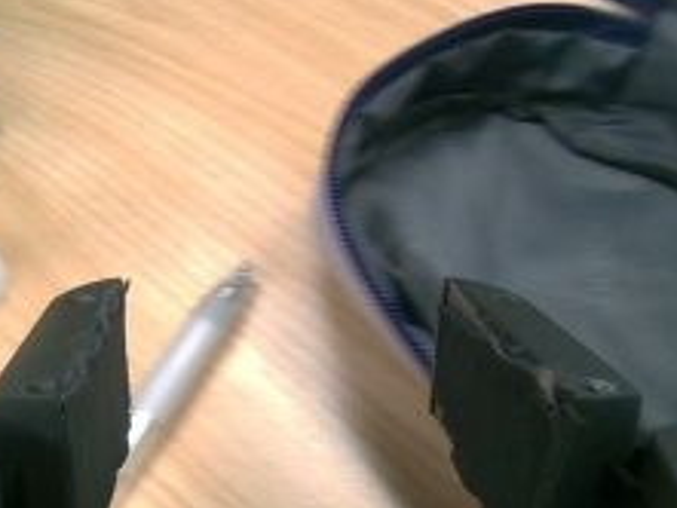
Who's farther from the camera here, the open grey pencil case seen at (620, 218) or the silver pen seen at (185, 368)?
the open grey pencil case
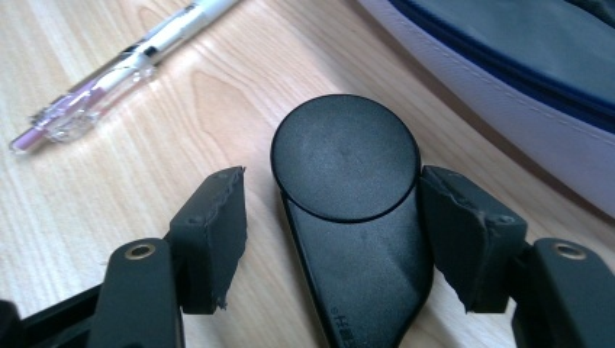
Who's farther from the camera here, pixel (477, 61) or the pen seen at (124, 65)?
the pen seen at (124, 65)
